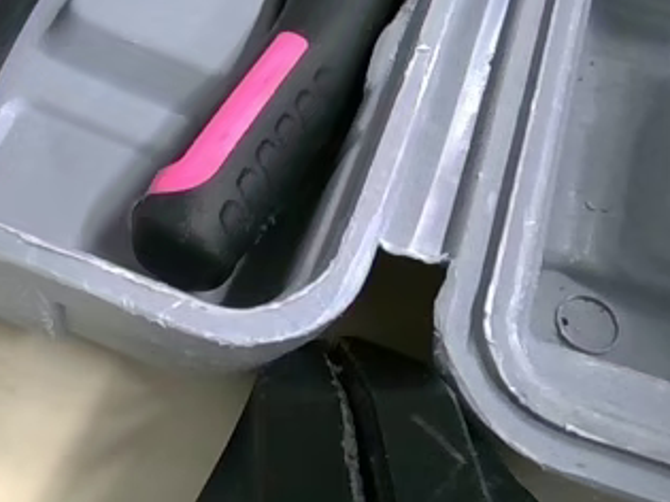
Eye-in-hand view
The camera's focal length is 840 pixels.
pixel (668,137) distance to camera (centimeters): 12
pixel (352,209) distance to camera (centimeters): 8
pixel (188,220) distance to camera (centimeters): 8
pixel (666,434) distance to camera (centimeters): 8
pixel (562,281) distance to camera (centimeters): 11
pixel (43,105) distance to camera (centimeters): 10
